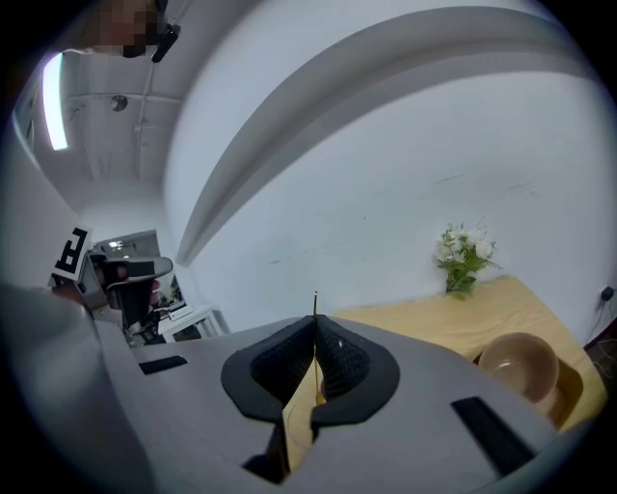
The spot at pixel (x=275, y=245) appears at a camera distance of 654 mm.
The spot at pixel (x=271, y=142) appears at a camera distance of 532 mm.
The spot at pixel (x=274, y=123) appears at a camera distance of 431 mm.
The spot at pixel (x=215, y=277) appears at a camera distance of 1178 mm.
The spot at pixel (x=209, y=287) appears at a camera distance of 1357 mm.
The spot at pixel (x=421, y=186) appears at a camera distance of 319 mm.
